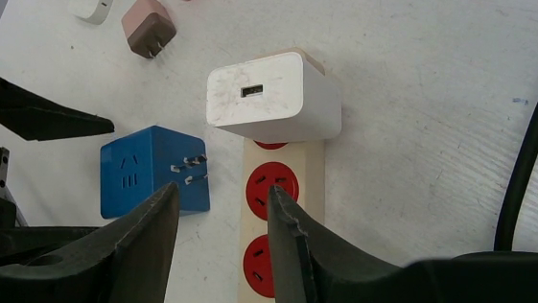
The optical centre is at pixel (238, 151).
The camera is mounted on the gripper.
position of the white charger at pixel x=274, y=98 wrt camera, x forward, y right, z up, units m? (0.175, 0.017, 0.025)
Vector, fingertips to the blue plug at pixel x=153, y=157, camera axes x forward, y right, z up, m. (0.111, -0.052, 0.012)
